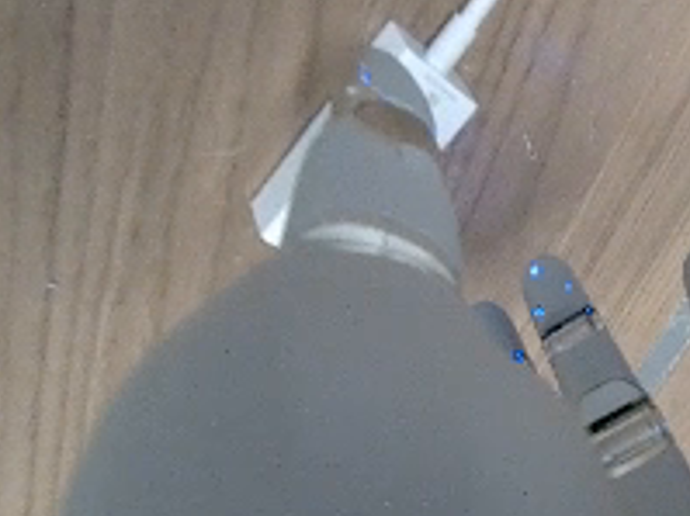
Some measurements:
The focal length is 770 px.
Input: please estimate depth for pixel (268, 192)
[centimetres] A rough figure will do. Number only.
Output: 19
Input: please estimate depth for pixel (67, 167)
[centimetres] A rough figure will do. Number only.
Output: 18
Input: please estimate depth for pixel (317, 109)
[centimetres] A rough figure will do. Number only.
Output: 19
Input: please estimate depth for pixel (677, 348)
[centimetres] A rough figure will do. Number only.
Output: 28
Input: please estimate depth for pixel (234, 185)
[centimetres] A rough figure will do. Number only.
Output: 19
Input: please estimate depth for pixel (209, 98)
[centimetres] A rough figure will do. Number only.
Output: 18
Input: Given 10 centimetres, is pixel (15, 136) nearer the camera than that?
Output: No
Input: Any idea how far pixel (15, 136) is from pixel (209, 98) (centimetres)? A rough figure will do. Number only.
Output: 3
